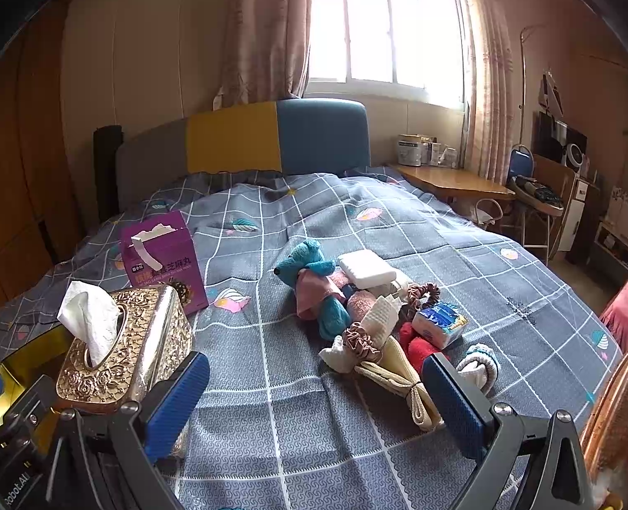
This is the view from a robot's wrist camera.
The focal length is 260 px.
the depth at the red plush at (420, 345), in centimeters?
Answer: Depth: 25.6 centimeters.
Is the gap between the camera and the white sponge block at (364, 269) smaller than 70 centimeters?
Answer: Yes.
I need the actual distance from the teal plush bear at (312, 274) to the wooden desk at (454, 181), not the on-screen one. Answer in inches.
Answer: Straight line: 39.2 inches.
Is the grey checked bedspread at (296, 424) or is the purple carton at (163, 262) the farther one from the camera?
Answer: The purple carton is further away.
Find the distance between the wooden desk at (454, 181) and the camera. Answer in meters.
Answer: I'd estimate 1.011 meters.
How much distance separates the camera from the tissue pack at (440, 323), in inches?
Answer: Around 10.8 inches.
